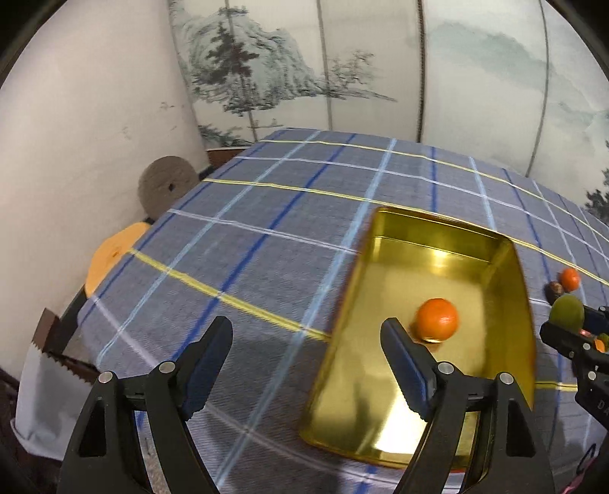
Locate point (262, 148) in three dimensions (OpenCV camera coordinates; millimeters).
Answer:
(-106, -270, 531)

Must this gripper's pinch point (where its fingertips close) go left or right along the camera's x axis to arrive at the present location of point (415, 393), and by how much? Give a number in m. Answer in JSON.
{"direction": "right", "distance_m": 0.041}

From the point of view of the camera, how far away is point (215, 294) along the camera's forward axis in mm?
248

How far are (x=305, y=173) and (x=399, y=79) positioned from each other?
65.7cm

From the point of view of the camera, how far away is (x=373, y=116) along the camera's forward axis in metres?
0.834

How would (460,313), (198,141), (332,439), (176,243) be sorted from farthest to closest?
(198,141) > (176,243) > (460,313) > (332,439)

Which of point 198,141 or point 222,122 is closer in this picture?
point 222,122

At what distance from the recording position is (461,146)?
66.6 cm

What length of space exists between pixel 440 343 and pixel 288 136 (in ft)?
1.954

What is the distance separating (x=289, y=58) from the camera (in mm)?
838

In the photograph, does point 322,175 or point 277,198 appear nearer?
point 277,198

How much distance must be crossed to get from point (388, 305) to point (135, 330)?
29.1 cm

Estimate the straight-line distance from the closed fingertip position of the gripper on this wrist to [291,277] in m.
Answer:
0.125

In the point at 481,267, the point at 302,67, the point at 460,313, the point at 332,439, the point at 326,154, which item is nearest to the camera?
the point at 332,439

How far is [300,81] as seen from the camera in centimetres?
92.5

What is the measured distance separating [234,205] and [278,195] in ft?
0.242

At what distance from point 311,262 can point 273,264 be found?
0.143 ft

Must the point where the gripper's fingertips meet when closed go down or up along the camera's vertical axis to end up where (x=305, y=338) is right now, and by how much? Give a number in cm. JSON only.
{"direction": "down", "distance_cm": 3.9}

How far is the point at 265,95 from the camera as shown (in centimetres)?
104.9

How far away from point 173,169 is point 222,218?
4.357ft

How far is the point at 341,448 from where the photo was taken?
0.133 meters

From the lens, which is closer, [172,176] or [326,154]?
[326,154]

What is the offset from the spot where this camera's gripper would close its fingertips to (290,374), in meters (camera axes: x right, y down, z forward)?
(-0.013, 0.066, 0.052)

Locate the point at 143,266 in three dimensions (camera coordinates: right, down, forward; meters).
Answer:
(-0.246, 0.014, 0.294)

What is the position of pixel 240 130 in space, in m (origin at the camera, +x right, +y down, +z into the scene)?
(-0.408, -0.801, 1.285)

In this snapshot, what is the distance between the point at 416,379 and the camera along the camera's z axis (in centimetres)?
6.9

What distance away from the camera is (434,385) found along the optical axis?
64 millimetres
